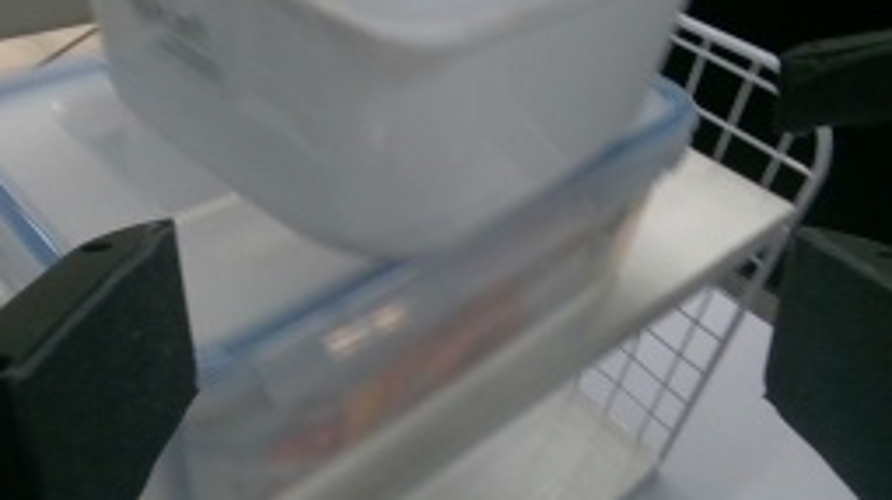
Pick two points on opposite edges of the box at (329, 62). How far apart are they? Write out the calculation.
True span ≈ 13.8 cm
Edge pixels: (113, 62), (655, 62)
Span in pixels = 655 - 113 = 542 px
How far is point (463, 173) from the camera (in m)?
0.163
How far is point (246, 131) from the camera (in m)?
0.159
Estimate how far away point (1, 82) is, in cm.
19.7
